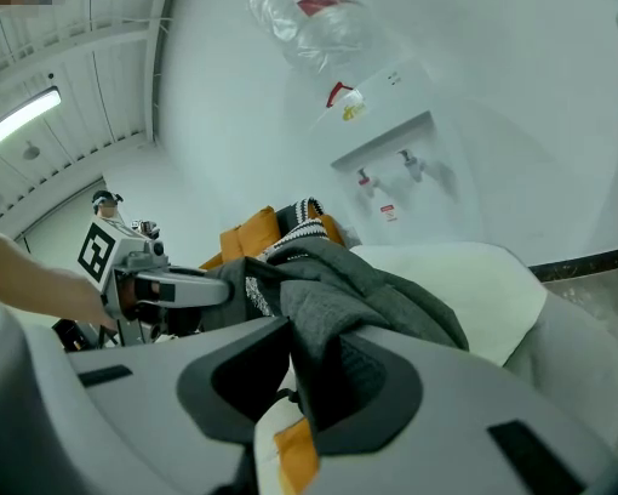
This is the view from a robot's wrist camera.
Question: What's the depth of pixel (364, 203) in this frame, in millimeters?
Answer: About 445 millimeters

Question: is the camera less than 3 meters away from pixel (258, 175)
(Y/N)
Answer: Y

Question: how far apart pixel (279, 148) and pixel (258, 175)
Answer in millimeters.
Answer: About 298 millimeters

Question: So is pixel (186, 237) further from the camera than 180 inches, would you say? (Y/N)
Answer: N

